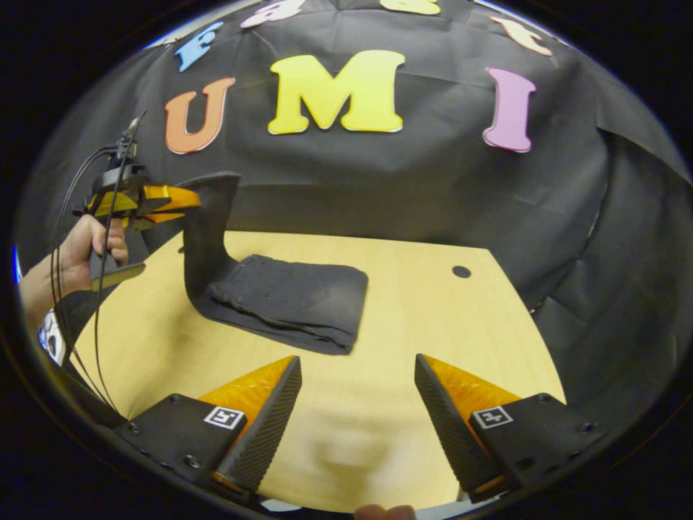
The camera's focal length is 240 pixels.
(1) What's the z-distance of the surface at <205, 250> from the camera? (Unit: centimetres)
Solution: Approx. 37.4 cm
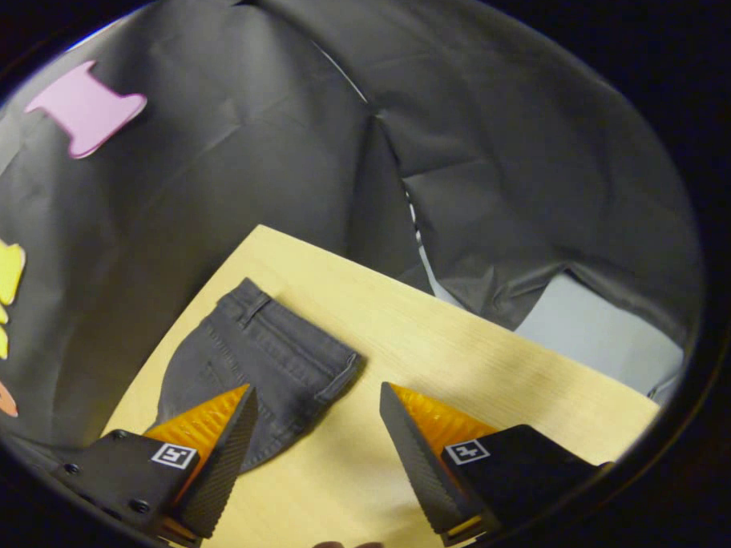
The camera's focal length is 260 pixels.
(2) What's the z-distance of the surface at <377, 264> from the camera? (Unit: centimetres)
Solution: Approx. 63.6 cm
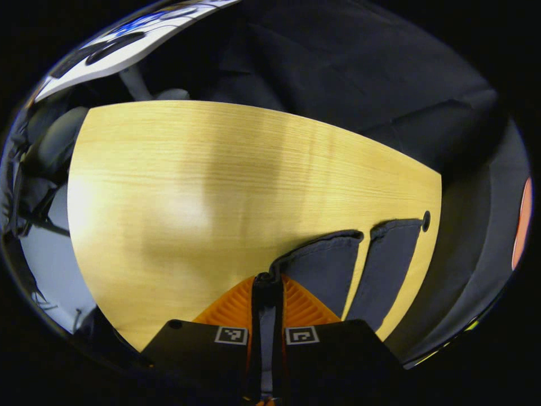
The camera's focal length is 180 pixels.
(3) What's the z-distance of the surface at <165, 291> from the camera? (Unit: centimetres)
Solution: Approx. 15.5 cm
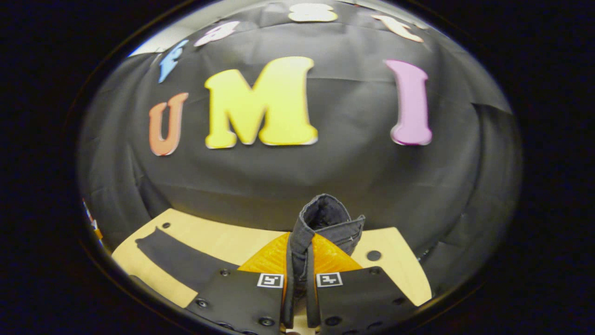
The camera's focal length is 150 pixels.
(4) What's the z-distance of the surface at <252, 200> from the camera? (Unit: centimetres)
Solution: Approx. 44.4 cm
